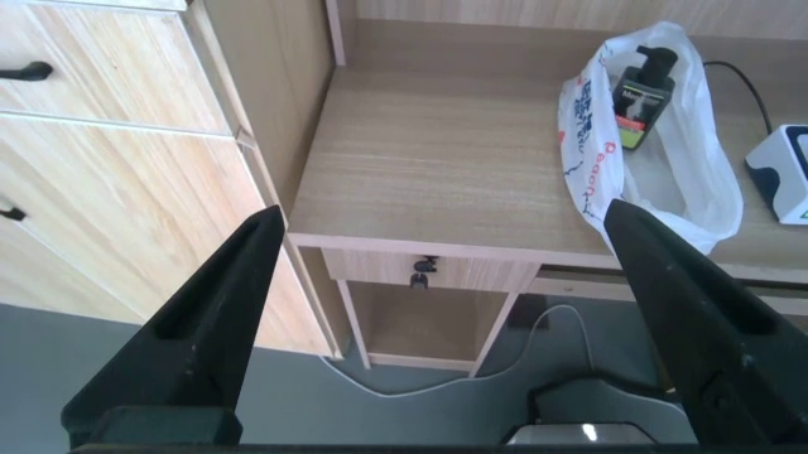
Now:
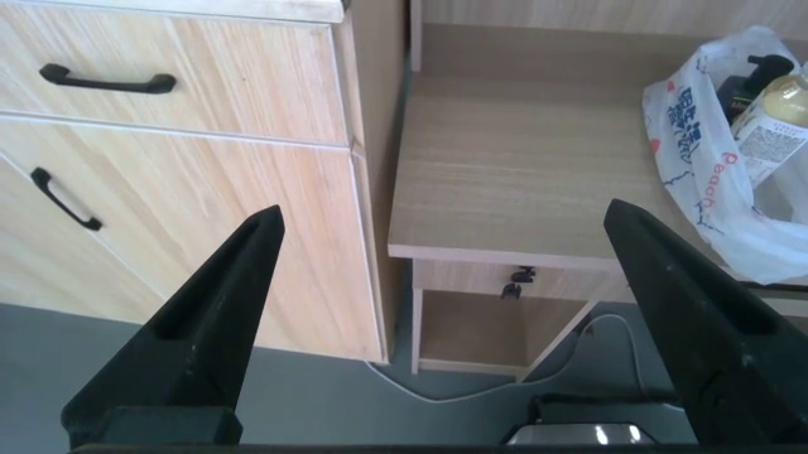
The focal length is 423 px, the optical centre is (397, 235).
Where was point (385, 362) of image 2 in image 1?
[338, 357]
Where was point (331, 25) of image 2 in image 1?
[179, 13]
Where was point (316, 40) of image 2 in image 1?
[169, 28]
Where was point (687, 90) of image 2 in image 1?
[588, 82]
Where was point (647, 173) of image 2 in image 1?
[553, 164]
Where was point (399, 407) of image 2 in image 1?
[351, 401]
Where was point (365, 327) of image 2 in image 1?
[305, 319]
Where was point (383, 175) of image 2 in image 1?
[295, 166]
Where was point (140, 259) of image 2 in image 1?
[74, 250]
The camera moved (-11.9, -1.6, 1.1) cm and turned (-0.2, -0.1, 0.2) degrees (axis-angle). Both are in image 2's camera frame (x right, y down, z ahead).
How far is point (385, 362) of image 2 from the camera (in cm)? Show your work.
Match in image 1: (338, 357)
Lens distortion: small
With the camera's turn undone = (338, 357) rotated by (0.2, 0.1, -0.2) degrees = (339, 356)
Shift in x = 339 - 385 = -46 px
Pixels from centre = 339 - 397 = -58 px
Depth = (focal length * move right - pixels from centre * move ahead) / shift = (423 * (-11.9) - (-58) * 1.1) / (-46) = (-5033.7 - (-63.8)) / (-46) = -4969.9 / (-46) = 108.0 cm
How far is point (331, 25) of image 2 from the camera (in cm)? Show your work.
Match in image 1: (179, 13)
Lens distortion: small
With the camera's turn undone = (179, 13) rotated by (0.2, 0.1, -0.2) degrees = (179, 12)
Shift in x = 179 - 331 = -152 px
Pixels from centre = 179 - 397 = -218 px
Depth = (focal length * move right - pixels from centre * move ahead) / shift = (423 * (-11.9) - (-218) * 1.1) / (-152) = (-5033.7 - (-239.8)) / (-152) = -4793.9 / (-152) = 31.5 cm
